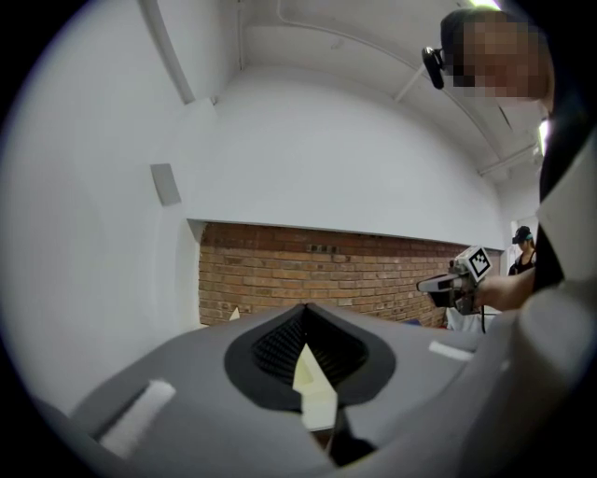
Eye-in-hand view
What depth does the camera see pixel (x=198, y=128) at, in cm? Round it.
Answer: The z-distance from the camera to pixel (x=198, y=128) is 61 cm.
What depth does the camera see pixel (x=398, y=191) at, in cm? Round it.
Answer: The z-distance from the camera to pixel (x=398, y=191) is 84 cm.
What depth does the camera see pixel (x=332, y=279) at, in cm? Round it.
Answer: The z-distance from the camera to pixel (x=332, y=279) is 88 cm.
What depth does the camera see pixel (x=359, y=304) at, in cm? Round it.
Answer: The z-distance from the camera to pixel (x=359, y=304) is 88 cm.
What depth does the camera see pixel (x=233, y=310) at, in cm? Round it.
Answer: The z-distance from the camera to pixel (x=233, y=310) is 78 cm.
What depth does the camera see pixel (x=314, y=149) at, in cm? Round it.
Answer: The z-distance from the camera to pixel (x=314, y=149) is 79 cm.
